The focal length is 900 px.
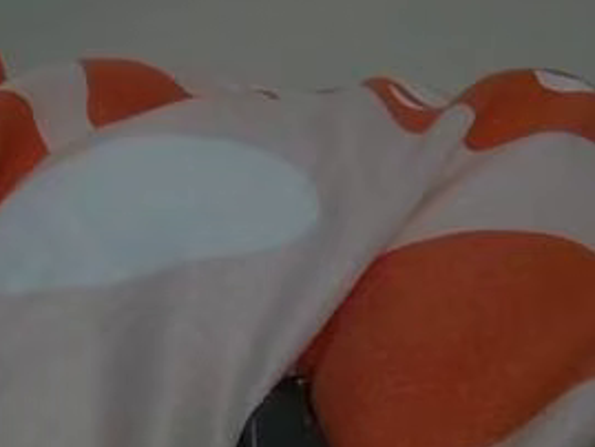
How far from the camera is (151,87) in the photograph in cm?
16.8

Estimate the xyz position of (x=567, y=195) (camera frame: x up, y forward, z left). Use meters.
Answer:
(0.003, 0.119, -0.035)

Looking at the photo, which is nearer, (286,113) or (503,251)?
(503,251)

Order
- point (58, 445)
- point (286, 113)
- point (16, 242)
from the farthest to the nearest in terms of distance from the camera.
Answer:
point (286, 113) → point (16, 242) → point (58, 445)

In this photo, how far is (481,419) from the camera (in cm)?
8.5

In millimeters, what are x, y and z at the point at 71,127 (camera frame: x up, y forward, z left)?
(16, 151, 38)

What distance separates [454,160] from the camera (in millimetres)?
130

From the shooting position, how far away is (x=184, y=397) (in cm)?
8.7

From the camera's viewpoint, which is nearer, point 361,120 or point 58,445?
point 58,445

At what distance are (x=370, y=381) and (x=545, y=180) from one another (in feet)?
0.150

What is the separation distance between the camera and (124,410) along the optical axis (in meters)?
0.083

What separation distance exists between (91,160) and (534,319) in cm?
6.0

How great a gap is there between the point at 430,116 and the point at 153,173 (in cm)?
5.0

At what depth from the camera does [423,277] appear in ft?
0.328

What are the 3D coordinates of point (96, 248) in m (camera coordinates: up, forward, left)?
(-0.003, 0.101, 0.023)

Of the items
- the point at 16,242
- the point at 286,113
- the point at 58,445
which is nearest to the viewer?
the point at 58,445

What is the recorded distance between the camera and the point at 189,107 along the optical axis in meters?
0.134

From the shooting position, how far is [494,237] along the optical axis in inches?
4.22

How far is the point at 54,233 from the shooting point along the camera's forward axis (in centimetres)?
10.4

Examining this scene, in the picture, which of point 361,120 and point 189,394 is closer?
point 189,394

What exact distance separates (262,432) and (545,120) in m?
0.074

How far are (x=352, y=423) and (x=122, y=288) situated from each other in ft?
0.093
